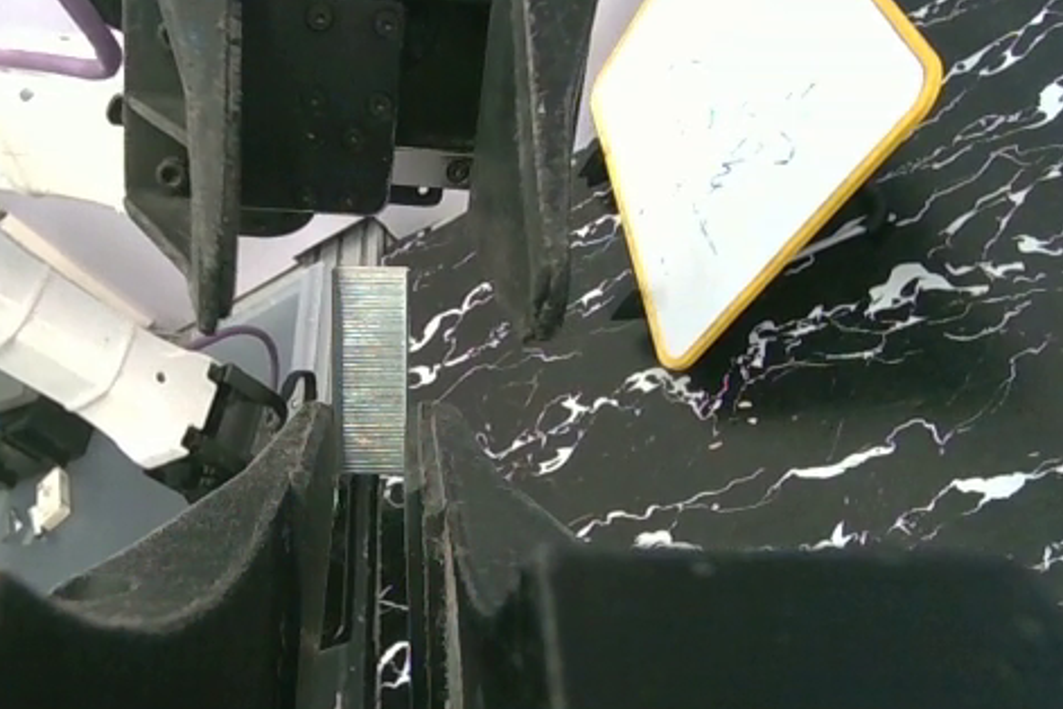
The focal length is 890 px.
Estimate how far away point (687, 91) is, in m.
0.562
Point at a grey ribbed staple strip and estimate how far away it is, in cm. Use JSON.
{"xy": [369, 296], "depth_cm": 15.2}
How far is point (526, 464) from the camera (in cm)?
56.4
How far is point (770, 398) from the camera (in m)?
0.488
